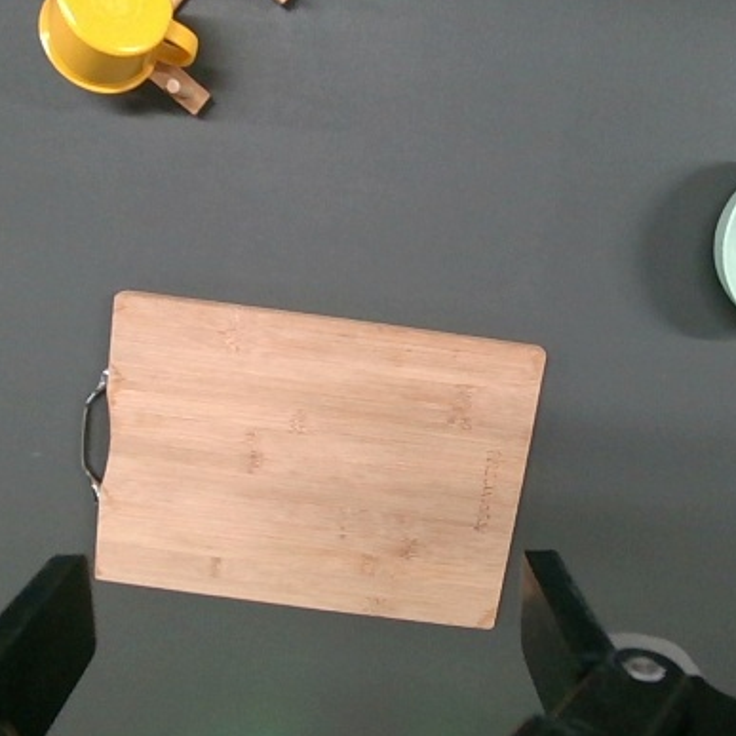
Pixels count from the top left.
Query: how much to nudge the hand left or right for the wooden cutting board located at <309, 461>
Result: left: 1.1 inches
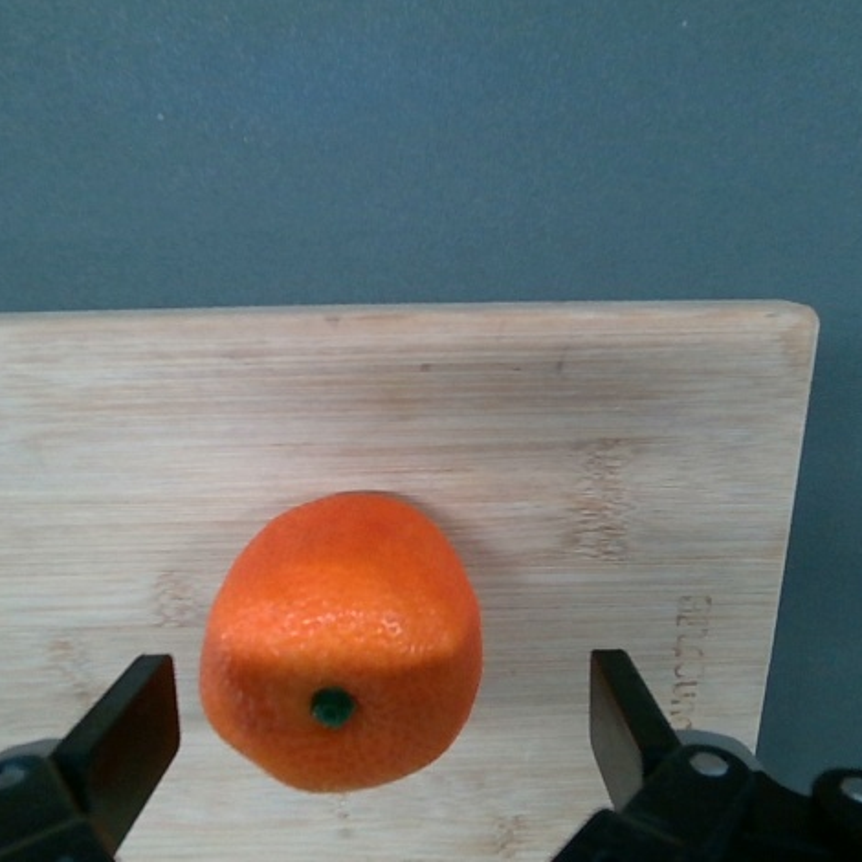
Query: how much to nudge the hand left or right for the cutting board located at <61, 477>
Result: left: 3.6 inches
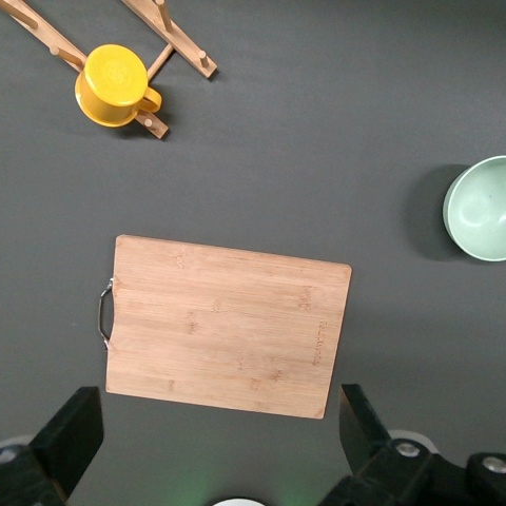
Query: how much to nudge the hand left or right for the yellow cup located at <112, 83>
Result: left: 5.4 inches
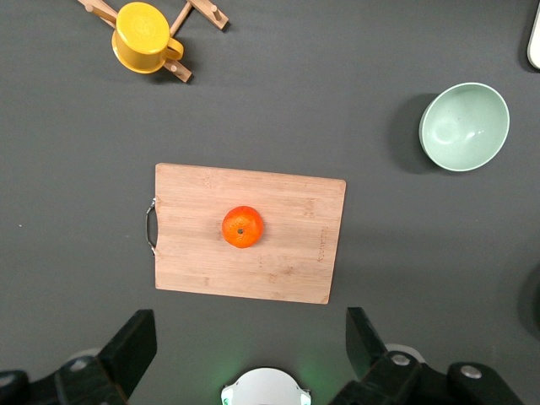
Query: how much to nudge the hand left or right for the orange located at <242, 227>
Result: left: 1.5 inches
